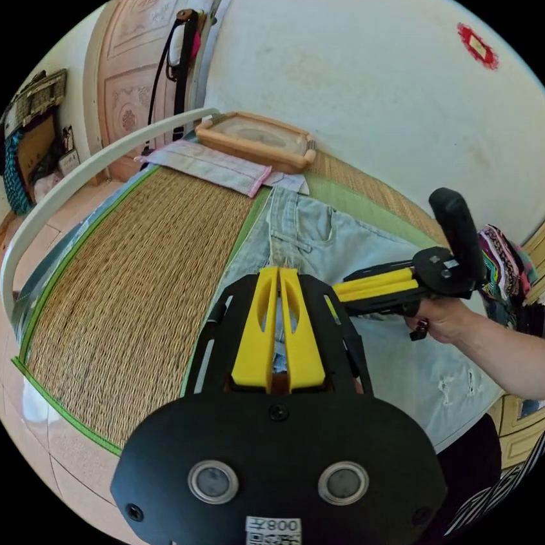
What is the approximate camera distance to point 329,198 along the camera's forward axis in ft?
1.642

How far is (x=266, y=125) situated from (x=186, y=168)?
0.469 m

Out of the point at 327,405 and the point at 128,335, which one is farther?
the point at 128,335

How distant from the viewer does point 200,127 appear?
1.428 feet

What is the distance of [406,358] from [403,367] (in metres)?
0.021

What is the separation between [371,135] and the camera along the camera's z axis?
23.60 inches

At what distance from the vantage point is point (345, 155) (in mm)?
710

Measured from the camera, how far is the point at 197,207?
33.9 cm

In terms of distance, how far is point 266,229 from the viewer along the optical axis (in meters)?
0.339

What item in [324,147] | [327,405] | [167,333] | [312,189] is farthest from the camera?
[324,147]

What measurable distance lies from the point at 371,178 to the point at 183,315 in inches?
36.95

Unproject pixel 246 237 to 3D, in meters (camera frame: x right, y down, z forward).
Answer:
(-0.046, -0.062, 0.320)

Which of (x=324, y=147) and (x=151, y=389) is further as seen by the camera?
(x=324, y=147)

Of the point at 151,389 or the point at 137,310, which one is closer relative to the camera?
the point at 151,389

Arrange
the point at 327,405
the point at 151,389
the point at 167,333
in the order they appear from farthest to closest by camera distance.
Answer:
the point at 167,333, the point at 151,389, the point at 327,405

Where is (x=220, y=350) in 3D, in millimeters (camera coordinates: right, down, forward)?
(-22, 33, 71)

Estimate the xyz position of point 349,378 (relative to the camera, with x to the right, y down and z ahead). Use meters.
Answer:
(0.030, 0.041, 0.059)

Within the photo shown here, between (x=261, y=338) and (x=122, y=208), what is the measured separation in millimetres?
395

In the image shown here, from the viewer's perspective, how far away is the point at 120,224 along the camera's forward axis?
0.869 ft

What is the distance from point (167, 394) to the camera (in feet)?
0.536

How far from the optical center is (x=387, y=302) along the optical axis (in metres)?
0.140

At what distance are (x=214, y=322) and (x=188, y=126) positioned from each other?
0.935 meters

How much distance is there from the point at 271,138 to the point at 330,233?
0.473 metres
